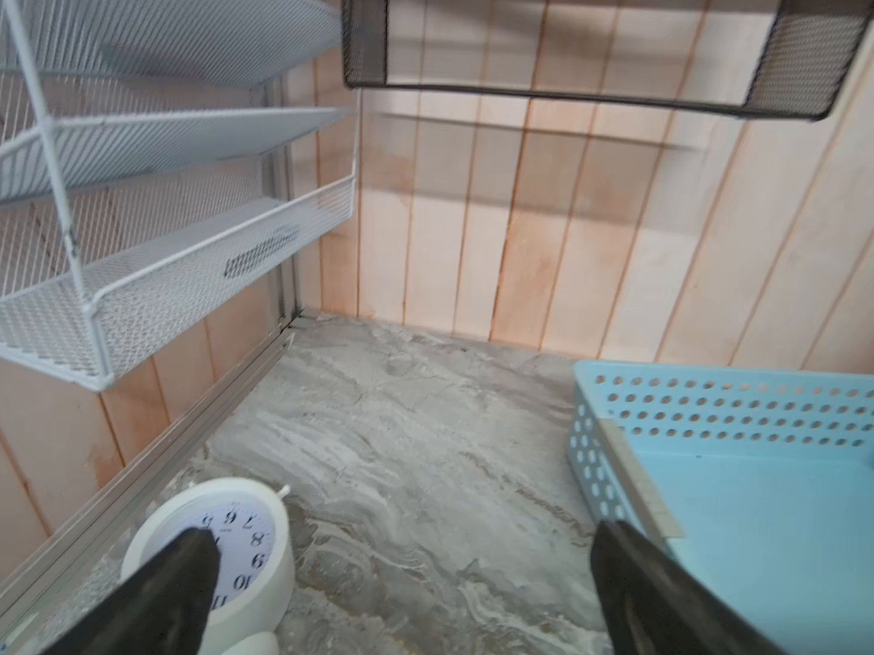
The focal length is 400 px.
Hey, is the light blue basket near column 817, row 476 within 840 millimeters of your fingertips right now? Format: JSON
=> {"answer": true}
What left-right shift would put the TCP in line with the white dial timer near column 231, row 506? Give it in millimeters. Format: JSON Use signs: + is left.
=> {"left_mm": 110}
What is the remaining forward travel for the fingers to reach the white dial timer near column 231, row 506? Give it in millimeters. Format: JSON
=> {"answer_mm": 110}
